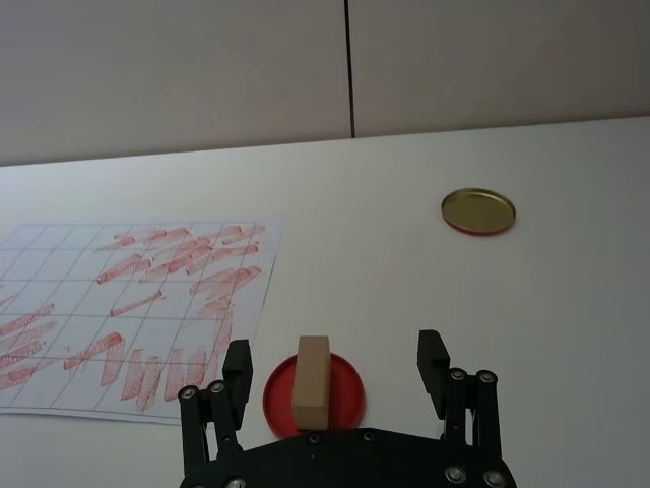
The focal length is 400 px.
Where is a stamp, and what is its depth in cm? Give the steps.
Pixel: (312, 381)
Edges: (294, 381), (329, 383)
Apparent size = sqrt((329 - 294)**2 + (383 - 381)**2) = 35 px
Actual size ~ 2.1 cm
Depth = focal length * actual size / apparent size = 400 * 2.1 / 35 = 24.0 cm
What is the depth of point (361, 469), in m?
0.102
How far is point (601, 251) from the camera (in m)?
0.342
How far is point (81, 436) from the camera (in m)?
0.262
